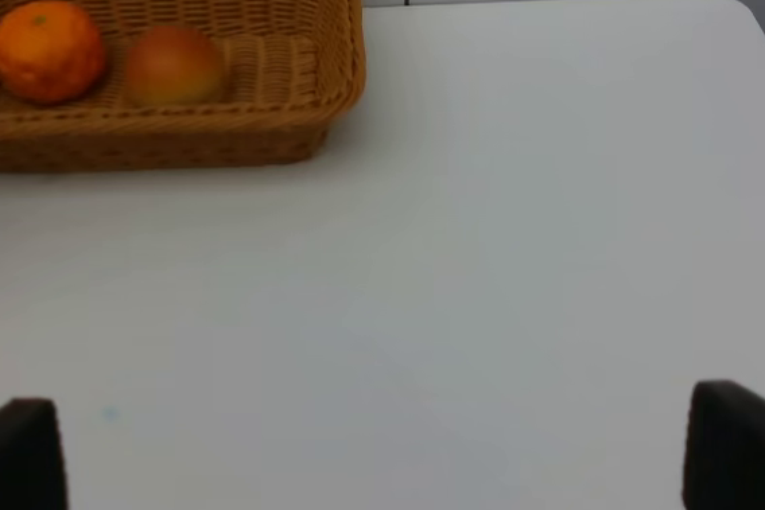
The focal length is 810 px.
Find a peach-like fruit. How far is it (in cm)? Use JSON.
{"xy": [173, 63], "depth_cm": 51.0}
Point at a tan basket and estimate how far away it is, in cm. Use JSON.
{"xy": [345, 38], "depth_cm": 52.0}
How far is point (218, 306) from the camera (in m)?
0.449
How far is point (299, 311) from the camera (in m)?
0.445
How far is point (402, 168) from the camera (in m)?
0.519
